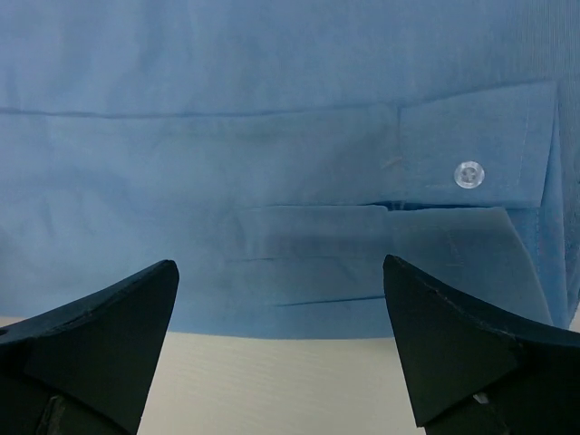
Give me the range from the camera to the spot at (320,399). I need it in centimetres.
22.9 centimetres.

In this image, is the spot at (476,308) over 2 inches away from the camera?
Yes.

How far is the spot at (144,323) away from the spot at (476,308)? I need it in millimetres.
98 millimetres.

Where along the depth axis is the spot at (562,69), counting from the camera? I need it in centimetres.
15.2 centimetres.

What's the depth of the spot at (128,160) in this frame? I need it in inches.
9.9 inches.

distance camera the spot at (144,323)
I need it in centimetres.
11.5 centimetres.

